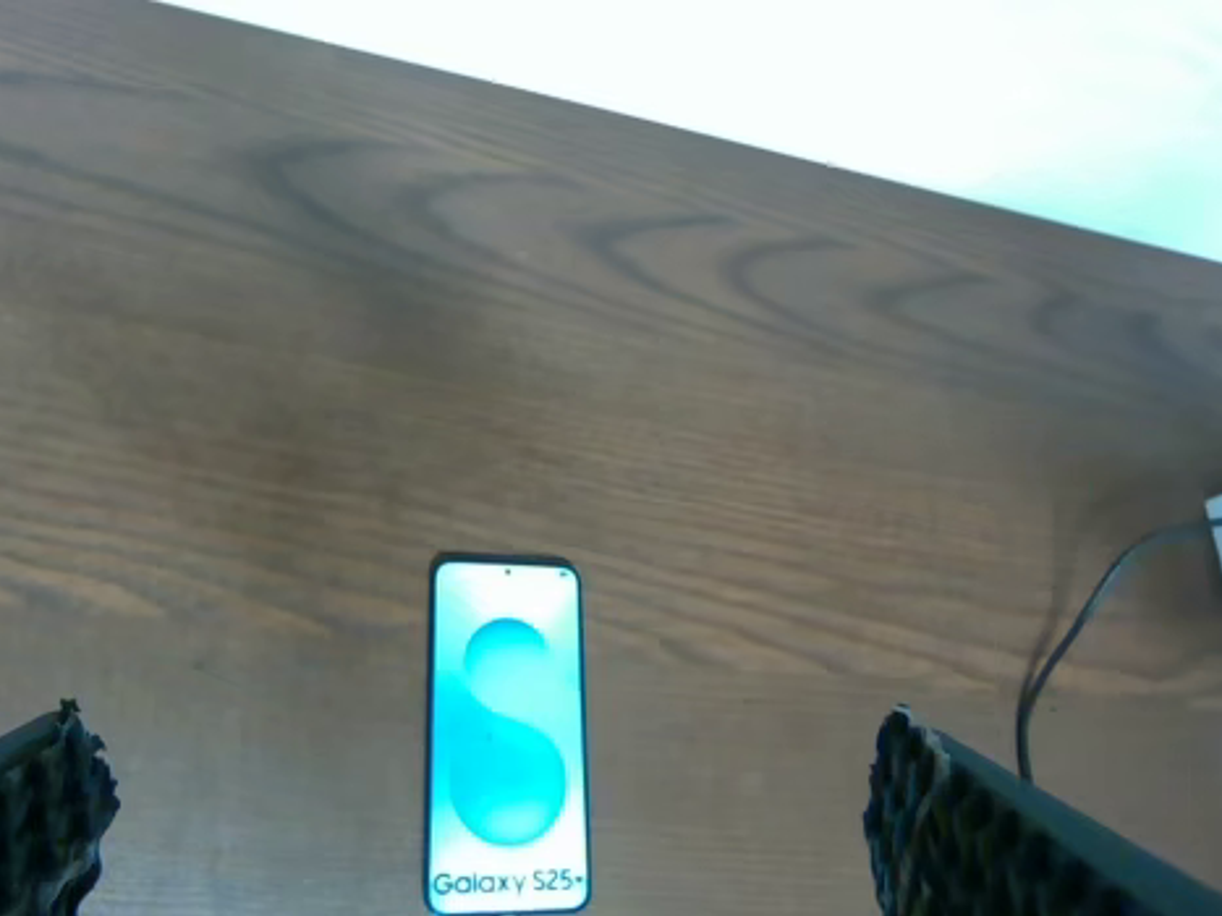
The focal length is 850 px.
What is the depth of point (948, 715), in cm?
46.9
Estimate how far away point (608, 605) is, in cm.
43.9
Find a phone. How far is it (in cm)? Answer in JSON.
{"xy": [506, 849], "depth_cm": 38.0}
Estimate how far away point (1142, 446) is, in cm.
58.0
